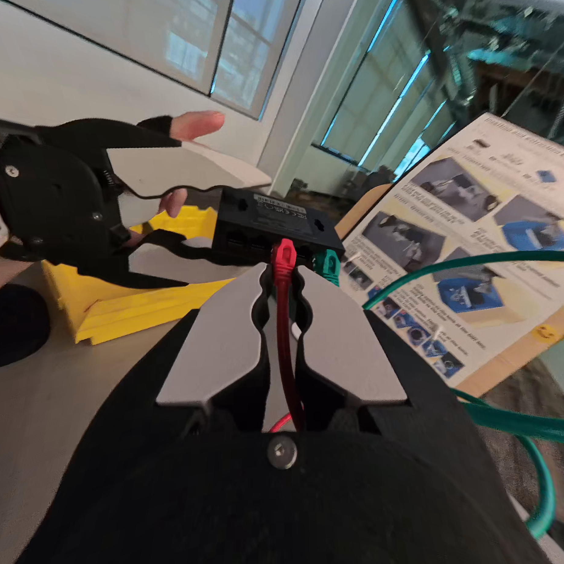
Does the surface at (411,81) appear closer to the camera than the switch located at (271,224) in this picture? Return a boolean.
False
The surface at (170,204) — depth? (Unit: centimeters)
Estimated at 20.1 cm.
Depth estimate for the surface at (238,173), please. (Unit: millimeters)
The surface at (238,173) sits about 151 mm away.
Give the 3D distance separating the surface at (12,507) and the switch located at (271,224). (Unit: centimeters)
Somewhere around 33.3 cm.
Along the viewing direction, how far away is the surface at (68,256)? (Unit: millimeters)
Close to 160 mm.
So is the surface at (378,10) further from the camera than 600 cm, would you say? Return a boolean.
False
